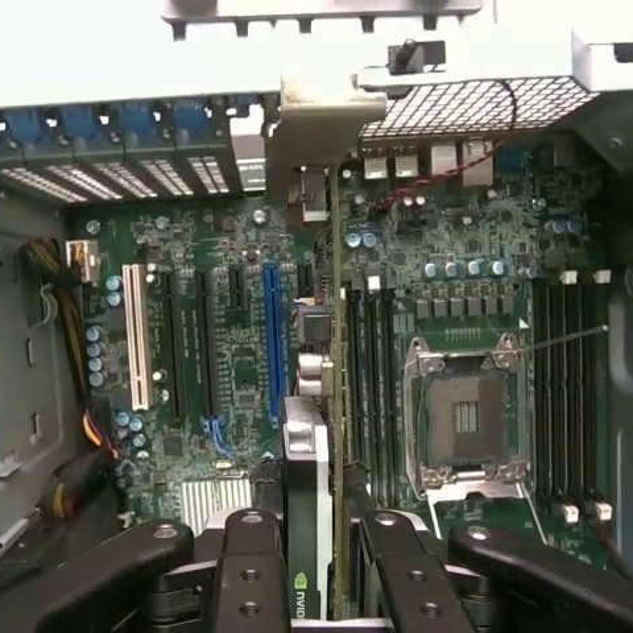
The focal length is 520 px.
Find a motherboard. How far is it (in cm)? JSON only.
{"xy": [471, 300], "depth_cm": 31.1}
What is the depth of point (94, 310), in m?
0.31
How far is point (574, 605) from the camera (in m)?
0.08
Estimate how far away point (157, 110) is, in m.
0.20
